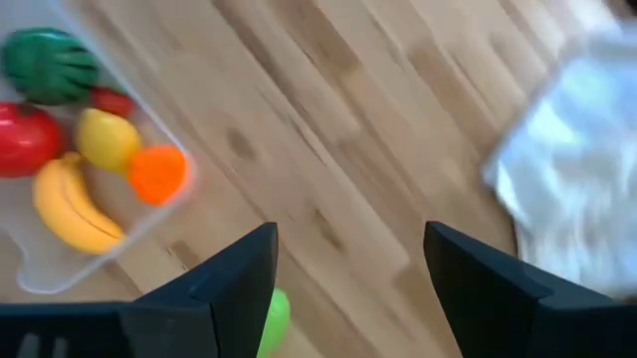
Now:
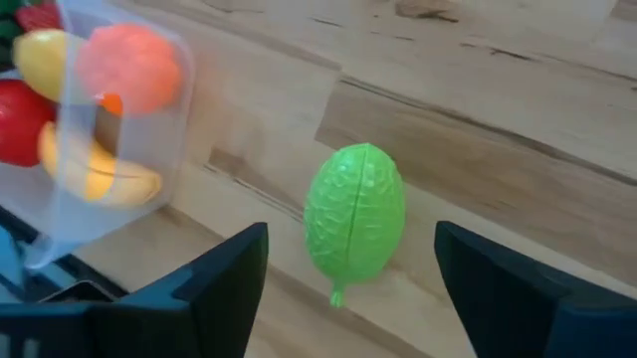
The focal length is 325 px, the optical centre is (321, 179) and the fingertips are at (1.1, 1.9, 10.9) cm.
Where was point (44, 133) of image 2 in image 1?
[50, 165]
